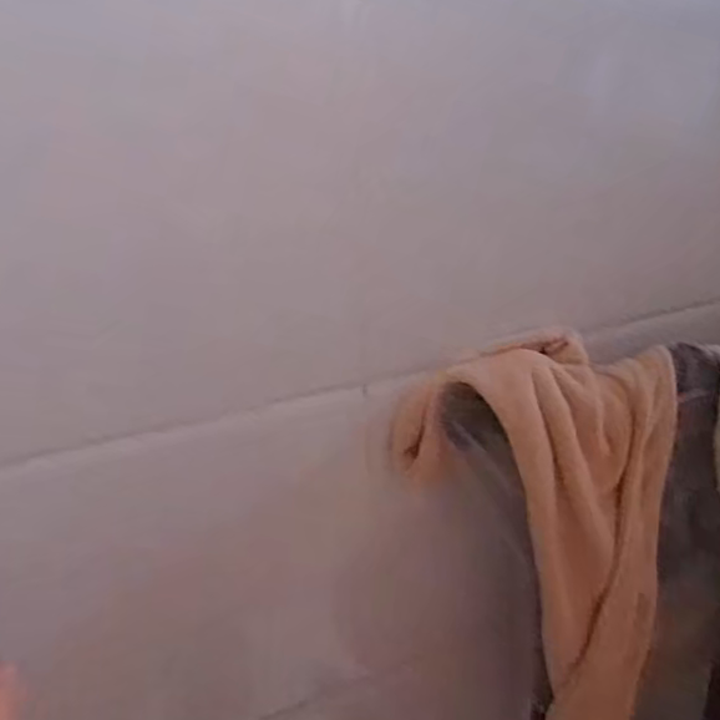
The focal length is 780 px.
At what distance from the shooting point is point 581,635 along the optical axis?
2.156 ft

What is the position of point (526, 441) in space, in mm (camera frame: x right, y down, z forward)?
(128, 61, 586)

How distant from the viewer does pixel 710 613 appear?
76.1 centimetres

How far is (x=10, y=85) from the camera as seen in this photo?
1.486 feet

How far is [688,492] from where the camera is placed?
73.0cm

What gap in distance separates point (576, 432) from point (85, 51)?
429 mm

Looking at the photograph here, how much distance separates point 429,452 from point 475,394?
6.6 centimetres

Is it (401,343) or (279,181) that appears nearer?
(279,181)

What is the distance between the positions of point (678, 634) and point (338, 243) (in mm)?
582

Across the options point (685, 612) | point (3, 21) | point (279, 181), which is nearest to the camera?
point (3, 21)

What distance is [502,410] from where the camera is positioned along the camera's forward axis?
1.890 feet

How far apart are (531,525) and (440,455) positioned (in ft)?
0.29

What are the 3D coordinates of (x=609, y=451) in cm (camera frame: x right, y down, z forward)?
(20.2, 7.3, 61.5)

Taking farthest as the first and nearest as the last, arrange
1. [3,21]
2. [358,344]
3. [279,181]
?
[358,344] > [279,181] > [3,21]

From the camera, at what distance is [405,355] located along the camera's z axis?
0.63 m

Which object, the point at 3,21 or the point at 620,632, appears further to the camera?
the point at 620,632

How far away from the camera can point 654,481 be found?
650 millimetres

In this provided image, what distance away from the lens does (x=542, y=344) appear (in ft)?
2.10

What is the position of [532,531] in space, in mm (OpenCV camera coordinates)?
(137, 133, 609)

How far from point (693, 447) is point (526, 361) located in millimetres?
230

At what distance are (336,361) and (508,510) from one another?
0.18 metres

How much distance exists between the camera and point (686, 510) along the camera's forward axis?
2.427ft
